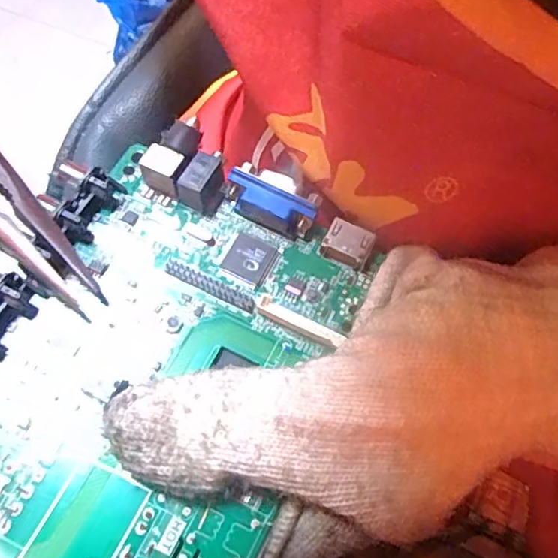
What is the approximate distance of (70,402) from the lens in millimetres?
160

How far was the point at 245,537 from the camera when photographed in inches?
5.79

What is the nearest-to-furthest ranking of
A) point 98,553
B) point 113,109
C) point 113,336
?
1. point 98,553
2. point 113,336
3. point 113,109

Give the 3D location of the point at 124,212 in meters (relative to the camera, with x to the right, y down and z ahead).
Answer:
(-0.050, -0.022, 0.186)

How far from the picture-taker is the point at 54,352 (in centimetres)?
16.6

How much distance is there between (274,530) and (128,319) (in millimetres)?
73

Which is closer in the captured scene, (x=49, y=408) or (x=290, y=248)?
(x=49, y=408)

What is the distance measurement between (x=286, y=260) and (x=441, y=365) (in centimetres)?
6.6

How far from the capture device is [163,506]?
0.15m

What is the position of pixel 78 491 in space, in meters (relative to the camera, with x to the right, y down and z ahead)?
(-0.052, 0.055, 0.151)

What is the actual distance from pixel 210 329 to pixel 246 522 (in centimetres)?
5.4

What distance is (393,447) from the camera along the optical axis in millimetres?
136

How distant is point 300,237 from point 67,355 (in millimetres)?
79

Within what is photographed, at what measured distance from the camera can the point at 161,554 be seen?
0.14 metres

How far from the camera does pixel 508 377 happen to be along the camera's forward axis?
5.33 inches

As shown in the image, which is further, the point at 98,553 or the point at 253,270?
the point at 253,270

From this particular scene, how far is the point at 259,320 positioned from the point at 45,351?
2.45 inches

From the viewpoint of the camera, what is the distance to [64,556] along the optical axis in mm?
144

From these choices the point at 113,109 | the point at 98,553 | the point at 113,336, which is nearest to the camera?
the point at 98,553

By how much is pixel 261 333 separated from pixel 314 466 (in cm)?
4.6

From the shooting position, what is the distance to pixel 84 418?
0.521 ft

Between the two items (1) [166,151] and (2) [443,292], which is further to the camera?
(1) [166,151]

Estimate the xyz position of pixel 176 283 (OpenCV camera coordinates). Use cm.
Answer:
(-3.1, 0.1, 17.6)
